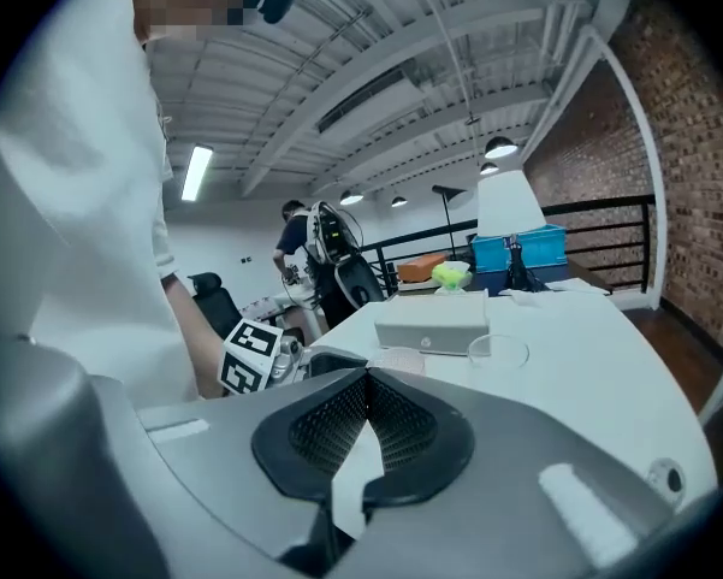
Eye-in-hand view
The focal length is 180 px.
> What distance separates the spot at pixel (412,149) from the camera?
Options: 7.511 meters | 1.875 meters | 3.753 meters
3.753 meters
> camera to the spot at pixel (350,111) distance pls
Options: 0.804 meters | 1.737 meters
1.737 meters
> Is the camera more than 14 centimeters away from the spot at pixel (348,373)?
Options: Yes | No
No
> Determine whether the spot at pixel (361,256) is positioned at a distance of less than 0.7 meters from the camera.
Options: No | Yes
No
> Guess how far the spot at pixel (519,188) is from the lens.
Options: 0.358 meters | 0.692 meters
0.358 meters
